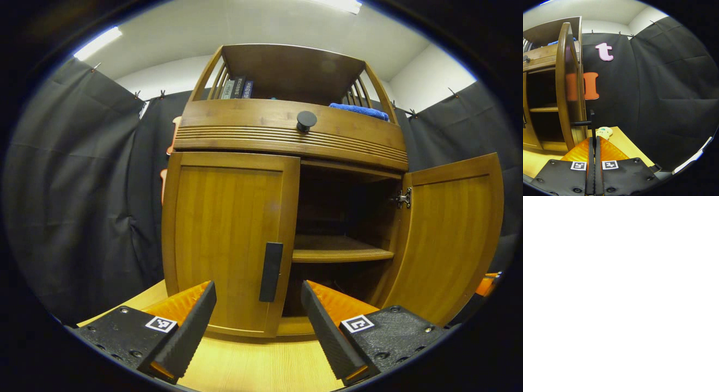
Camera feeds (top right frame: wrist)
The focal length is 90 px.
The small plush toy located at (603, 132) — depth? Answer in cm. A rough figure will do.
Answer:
69 centimetres.
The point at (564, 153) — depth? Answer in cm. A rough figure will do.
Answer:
40 centimetres.
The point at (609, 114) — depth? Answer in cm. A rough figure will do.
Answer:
101 centimetres.
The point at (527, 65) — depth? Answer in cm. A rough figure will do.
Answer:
21 centimetres.
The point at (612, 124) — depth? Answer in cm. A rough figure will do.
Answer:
103 centimetres.
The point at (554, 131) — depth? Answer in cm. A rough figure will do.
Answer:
56 centimetres.
